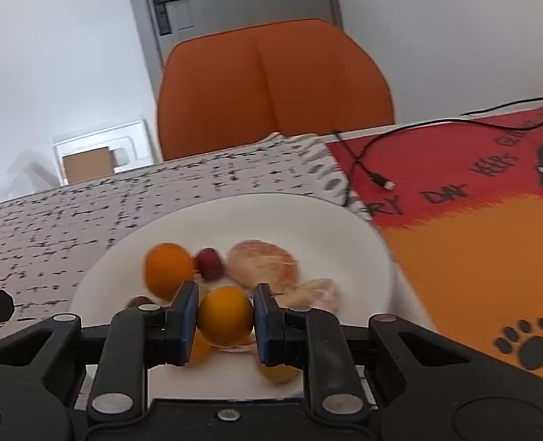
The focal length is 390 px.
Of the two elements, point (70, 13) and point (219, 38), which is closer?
point (219, 38)

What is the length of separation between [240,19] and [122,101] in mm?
633

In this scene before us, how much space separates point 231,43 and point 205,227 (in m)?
0.573

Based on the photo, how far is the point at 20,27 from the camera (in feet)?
4.354

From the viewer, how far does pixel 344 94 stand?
764 mm

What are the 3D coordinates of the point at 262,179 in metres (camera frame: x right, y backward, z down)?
(-0.009, -0.429, -0.045)

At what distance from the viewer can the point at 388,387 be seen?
74mm

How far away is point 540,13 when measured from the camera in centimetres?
53.7

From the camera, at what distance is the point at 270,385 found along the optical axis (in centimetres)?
19.2

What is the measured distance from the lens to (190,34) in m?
1.499

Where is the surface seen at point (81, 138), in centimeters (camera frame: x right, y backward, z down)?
(-85.9, -160.9, -37.0)

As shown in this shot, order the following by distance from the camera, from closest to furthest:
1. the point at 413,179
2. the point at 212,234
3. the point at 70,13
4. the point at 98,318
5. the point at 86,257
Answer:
the point at 98,318
the point at 212,234
the point at 86,257
the point at 413,179
the point at 70,13

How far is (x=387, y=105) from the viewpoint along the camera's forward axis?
0.744 m

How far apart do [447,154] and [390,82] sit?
98.9 cm

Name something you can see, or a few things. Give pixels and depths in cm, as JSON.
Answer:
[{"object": "piled fruit", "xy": [260, 264], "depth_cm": 26.0}]

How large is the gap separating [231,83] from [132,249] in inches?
21.25

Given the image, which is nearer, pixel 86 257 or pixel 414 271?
pixel 414 271

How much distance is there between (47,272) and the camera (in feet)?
1.064
